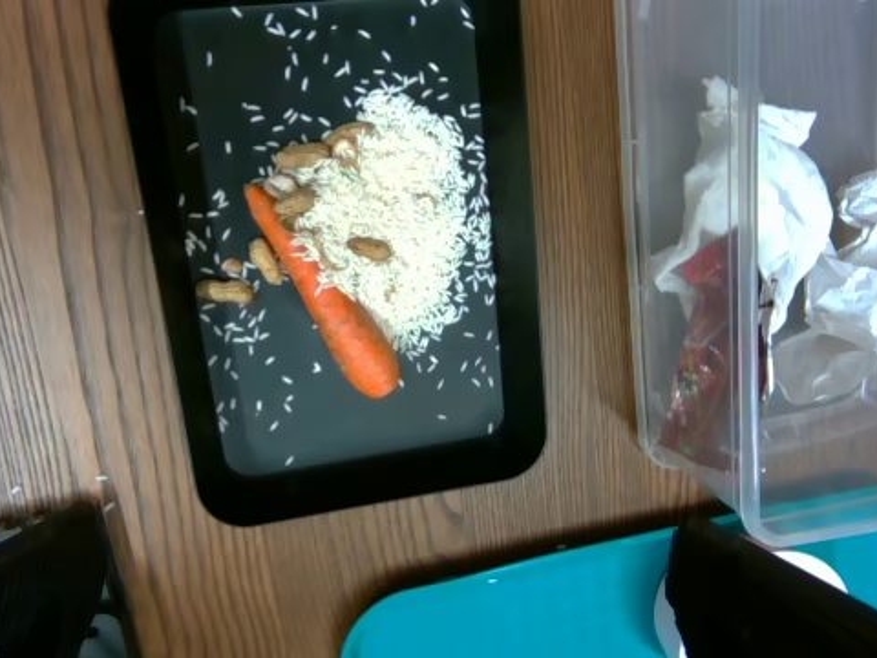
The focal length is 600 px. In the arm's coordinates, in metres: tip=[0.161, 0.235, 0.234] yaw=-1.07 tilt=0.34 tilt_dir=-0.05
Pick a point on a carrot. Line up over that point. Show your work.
Carrot: pixel (360, 350)
Going straight down, the gripper lands at: (309, 322)
Offset right in the picture ~ 0.026 m
Offset up in the picture ~ -0.012 m
Picture right, in the arm's axes = (cos(yaw), sin(yaw)) = (cos(-1.07), sin(-1.07)) = (0.480, -0.877)
Picture up, in the arm's axes = (-sin(yaw), cos(yaw)) = (0.877, 0.480)
Move = offset right * picture right + offset up * picture up = 0.026 * (0.480, -0.877) + (-0.012) * (0.877, 0.480) = (0.002, -0.029) m
Target = tip + move = (0.161, 0.235) + (0.002, -0.029) = (0.163, 0.206) m
Length of the move = sqrt(0.002**2 + (-0.029)**2) = 0.029 m
Already lined up (within 0.02 m)? 0.029 >= 0.02, so no
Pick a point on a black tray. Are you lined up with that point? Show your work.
Black tray: pixel (357, 450)
Going straight down, the gripper lands at: (309, 322)
Offset right in the picture ~ 0.026 m
Offset up in the picture ~ -0.076 m
Picture right, in the arm's axes = (cos(yaw), sin(yaw)) = (cos(-1.07), sin(-1.07)) = (0.480, -0.877)
Picture up, in the arm's axes = (-sin(yaw), cos(yaw)) = (0.877, 0.480)
Move = offset right * picture right + offset up * picture up = 0.026 * (0.480, -0.877) + (-0.076) * (0.877, 0.480) = (-0.054, -0.059) m
Target = tip + move = (0.161, 0.235) + (-0.054, -0.059) = (0.107, 0.176) m
Length of the move = sqrt((-0.054)**2 + (-0.059)**2) = 0.080 m
Lined up (within 0.02 m)? 0.080 >= 0.02, so no
